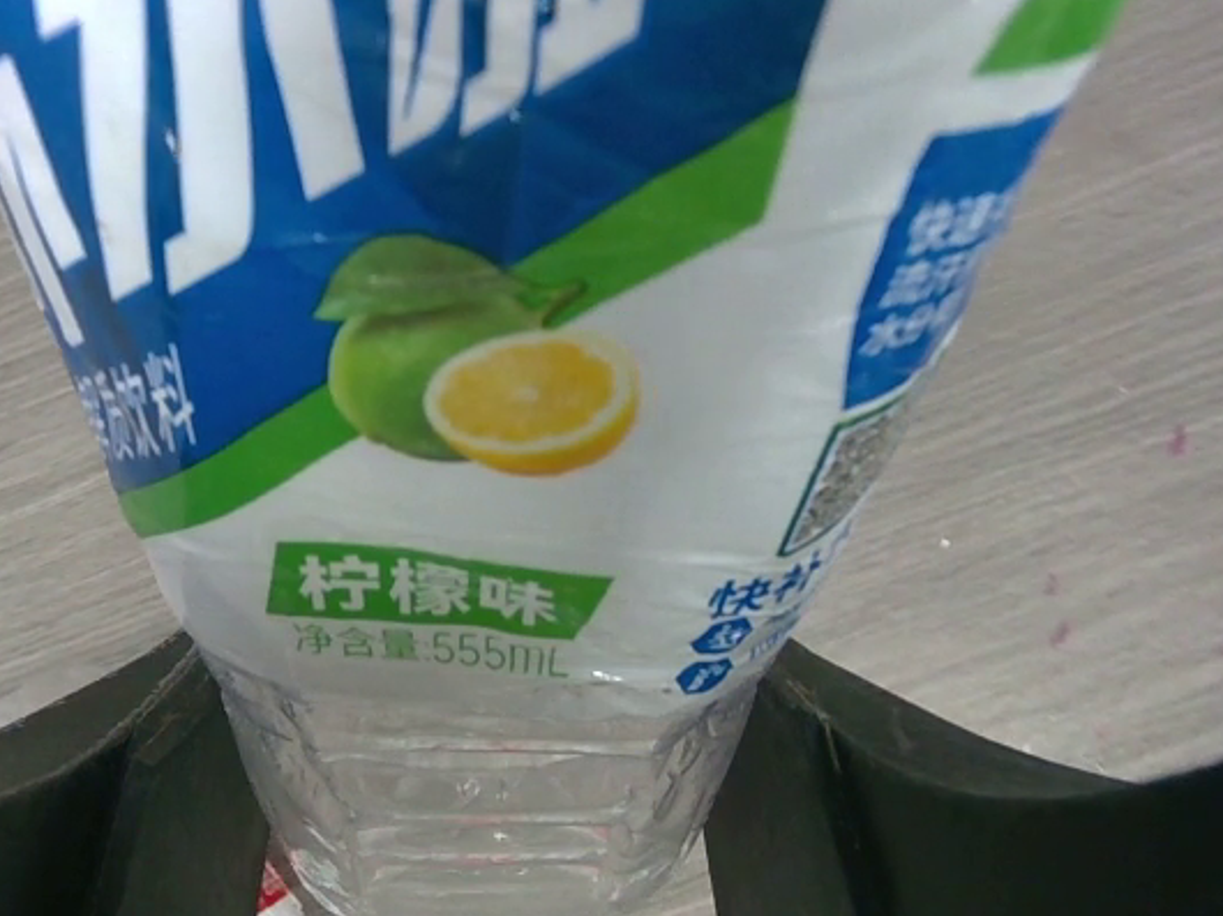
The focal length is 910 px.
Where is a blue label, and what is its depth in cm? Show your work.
Position in the image: (949, 220)
Edges: (867, 402), (993, 127)
Apparent span = √((993 − 867)² + (402 − 127)²) = 302 px
Physical span ≈ 1.9 cm
Distance = focal length × physical span / apparent span = 910 × 1.9 / 302 = 5.7 cm
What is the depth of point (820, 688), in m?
0.099
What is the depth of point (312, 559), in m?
0.074
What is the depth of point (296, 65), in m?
0.049
